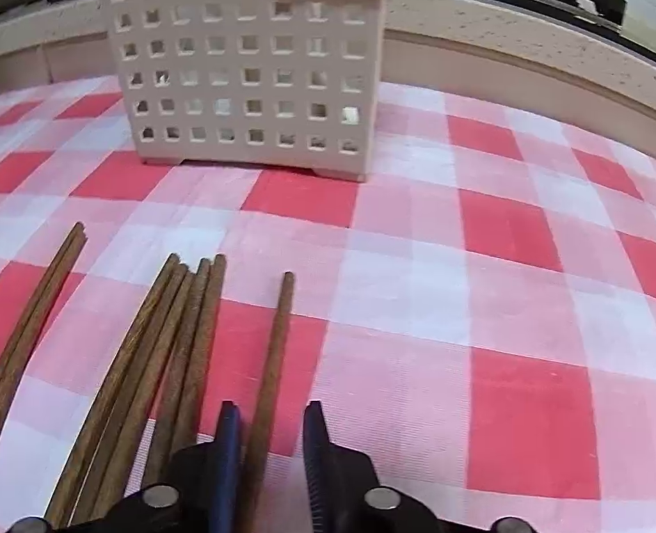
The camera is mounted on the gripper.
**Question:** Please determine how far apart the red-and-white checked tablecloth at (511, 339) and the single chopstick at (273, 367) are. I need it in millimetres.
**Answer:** approximately 96 mm

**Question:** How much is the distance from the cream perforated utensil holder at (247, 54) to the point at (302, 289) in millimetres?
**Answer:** approximately 118 mm

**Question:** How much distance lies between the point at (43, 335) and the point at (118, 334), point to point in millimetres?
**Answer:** approximately 36 mm

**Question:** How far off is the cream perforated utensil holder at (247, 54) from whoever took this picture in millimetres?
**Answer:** approximately 191 mm

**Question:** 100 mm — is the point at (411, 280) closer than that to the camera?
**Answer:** no

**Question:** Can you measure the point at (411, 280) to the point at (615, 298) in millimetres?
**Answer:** approximately 114 mm

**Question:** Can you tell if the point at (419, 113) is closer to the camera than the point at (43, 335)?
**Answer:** no

